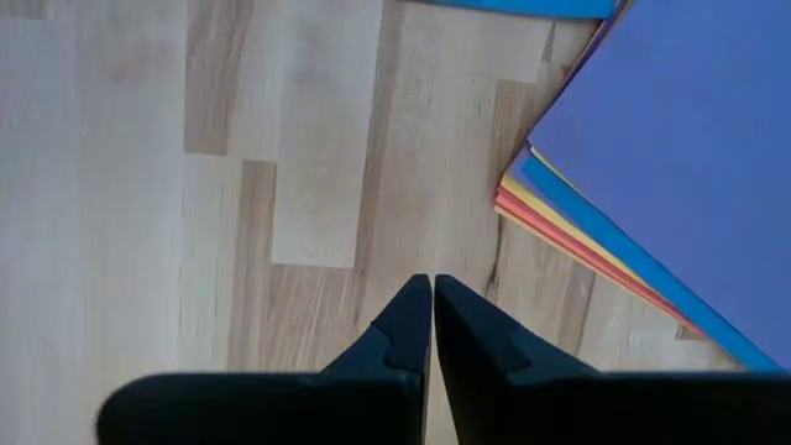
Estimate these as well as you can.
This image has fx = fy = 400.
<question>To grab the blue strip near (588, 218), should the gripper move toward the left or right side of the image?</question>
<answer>right</answer>
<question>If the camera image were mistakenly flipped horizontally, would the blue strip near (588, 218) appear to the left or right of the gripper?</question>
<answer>left</answer>
